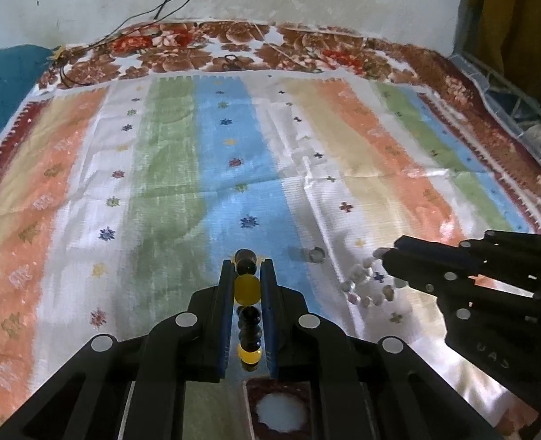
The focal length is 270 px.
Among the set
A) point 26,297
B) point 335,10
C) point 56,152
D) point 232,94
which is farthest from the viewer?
point 335,10

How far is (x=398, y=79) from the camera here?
76.8 cm

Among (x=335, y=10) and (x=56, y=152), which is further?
(x=335, y=10)

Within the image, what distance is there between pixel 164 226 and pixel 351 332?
26.1 cm

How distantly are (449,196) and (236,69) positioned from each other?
600 millimetres

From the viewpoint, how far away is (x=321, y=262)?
12.89 inches

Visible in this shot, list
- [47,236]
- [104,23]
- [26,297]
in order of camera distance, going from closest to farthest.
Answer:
[26,297]
[47,236]
[104,23]

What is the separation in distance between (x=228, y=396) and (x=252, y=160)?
335 mm

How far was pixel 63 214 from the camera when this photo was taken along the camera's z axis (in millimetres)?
304

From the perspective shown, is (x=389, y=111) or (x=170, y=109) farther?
(x=389, y=111)

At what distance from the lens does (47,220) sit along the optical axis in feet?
0.957

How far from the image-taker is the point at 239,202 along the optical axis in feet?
1.214

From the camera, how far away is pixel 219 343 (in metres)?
0.071

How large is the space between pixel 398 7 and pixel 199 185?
1098mm

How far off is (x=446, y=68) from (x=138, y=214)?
1244 millimetres

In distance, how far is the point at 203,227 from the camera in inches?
13.37

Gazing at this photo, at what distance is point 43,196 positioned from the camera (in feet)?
1.034

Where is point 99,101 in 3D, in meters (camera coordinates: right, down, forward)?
(-0.385, -0.266, 0.487)

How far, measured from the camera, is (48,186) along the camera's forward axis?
1.076ft

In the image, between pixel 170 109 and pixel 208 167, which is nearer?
pixel 208 167

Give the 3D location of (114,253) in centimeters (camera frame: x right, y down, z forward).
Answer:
(-18.7, 4.3, 29.0)

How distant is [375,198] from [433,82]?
796mm

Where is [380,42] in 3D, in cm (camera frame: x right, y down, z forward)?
(46.3, -69.6, 86.1)
